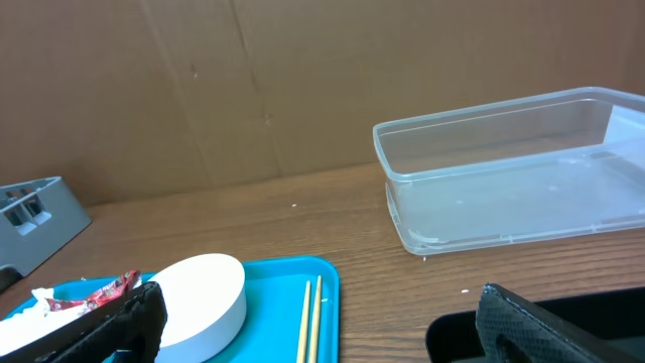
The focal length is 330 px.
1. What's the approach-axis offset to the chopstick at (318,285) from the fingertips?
Around 20.3 centimeters
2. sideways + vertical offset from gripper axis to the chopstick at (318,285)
Left 0.2 centimeters, down 18.0 centimeters
